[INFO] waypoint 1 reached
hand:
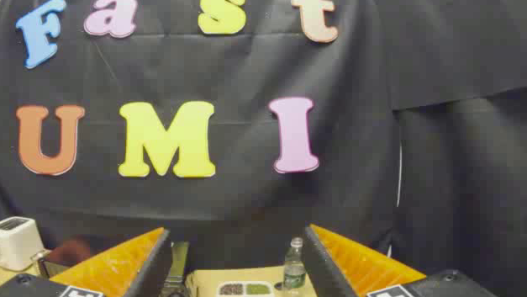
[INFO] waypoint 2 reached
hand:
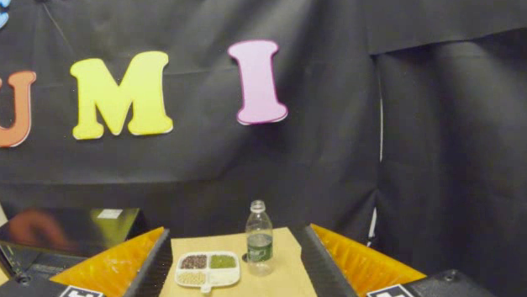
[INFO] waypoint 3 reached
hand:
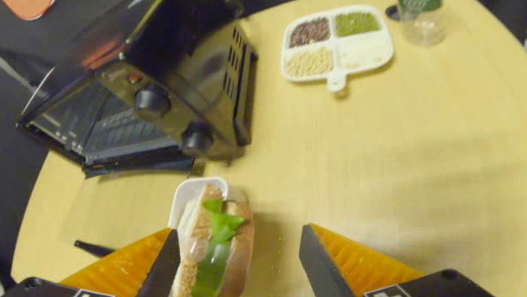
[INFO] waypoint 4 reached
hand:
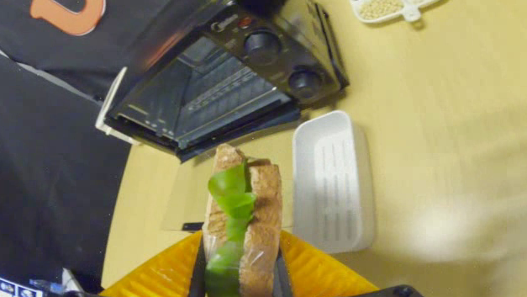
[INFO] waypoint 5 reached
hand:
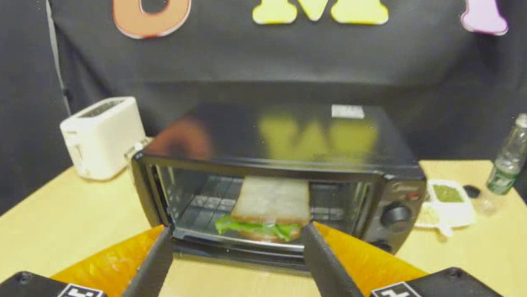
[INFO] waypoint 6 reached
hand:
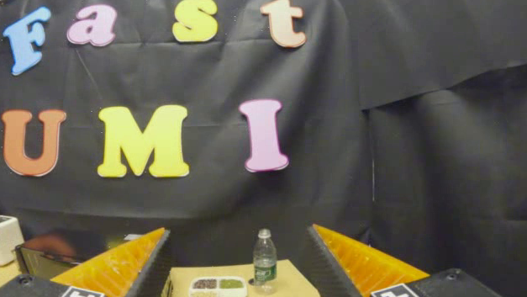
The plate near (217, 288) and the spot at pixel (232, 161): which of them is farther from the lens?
The spot at pixel (232, 161) sits farther back.
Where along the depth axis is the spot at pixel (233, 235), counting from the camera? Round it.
Close to 38 inches.
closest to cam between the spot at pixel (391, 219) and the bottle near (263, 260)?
The bottle near (263, 260) is the nearer one.
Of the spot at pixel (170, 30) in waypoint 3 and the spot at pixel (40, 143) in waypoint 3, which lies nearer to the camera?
It's the spot at pixel (170, 30) in waypoint 3.
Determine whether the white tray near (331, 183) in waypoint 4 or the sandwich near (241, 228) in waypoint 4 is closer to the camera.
The sandwich is nearer.
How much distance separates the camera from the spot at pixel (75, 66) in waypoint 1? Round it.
Maybe 33 inches.
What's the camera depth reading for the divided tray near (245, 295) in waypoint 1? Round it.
I'd say 26 inches.
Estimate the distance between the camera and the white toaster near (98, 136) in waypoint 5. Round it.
Roughly 22 inches from the viewpoint.
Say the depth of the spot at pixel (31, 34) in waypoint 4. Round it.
25 inches or so.
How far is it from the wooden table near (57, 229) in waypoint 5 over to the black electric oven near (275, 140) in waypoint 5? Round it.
approx 20 inches
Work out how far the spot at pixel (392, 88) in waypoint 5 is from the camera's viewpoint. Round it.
Looks like 26 inches.
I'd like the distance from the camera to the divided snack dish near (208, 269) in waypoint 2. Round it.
Depth: 24 inches.
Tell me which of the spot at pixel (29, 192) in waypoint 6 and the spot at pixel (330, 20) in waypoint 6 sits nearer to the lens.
The spot at pixel (29, 192) in waypoint 6, I think.
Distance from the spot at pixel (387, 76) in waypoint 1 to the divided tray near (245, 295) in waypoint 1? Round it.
Roughly 43 inches.
